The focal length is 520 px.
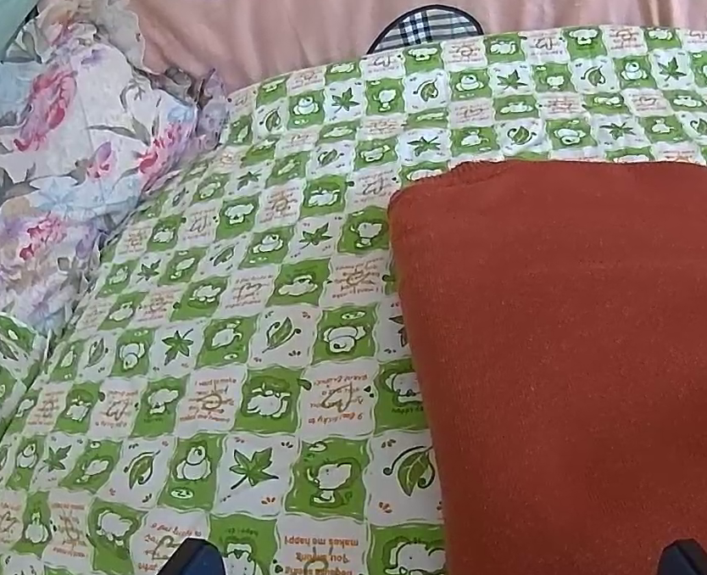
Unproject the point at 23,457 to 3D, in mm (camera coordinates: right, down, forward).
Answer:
(-248, 107, 315)

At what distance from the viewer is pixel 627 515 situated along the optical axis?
0.15 meters

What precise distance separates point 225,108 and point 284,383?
0.40 metres

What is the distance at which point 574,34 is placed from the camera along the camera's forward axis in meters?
0.45

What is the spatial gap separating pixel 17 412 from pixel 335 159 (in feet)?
1.12

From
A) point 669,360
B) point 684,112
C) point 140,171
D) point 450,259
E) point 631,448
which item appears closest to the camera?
point 631,448

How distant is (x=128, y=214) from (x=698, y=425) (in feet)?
1.72

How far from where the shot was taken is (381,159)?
1.396 feet

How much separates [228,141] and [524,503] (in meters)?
0.49

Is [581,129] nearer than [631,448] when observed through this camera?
No

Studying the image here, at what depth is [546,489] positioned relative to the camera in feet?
0.54

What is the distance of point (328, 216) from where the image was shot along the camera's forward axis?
40.5cm

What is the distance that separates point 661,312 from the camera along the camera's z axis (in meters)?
0.20

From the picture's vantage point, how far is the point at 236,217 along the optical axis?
446 millimetres

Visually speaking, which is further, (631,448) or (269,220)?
(269,220)

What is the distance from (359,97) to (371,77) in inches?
0.99

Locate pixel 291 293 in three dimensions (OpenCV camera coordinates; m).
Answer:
(-0.042, 0.003, 0.354)

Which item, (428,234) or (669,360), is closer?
(669,360)

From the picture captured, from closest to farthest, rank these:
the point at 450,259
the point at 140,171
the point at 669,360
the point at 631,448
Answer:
1. the point at 631,448
2. the point at 669,360
3. the point at 450,259
4. the point at 140,171

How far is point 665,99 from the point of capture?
1.315 feet

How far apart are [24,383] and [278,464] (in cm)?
28.6

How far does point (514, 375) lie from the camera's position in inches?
8.01

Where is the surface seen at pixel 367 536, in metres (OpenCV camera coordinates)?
(0.004, 0.106, 0.207)
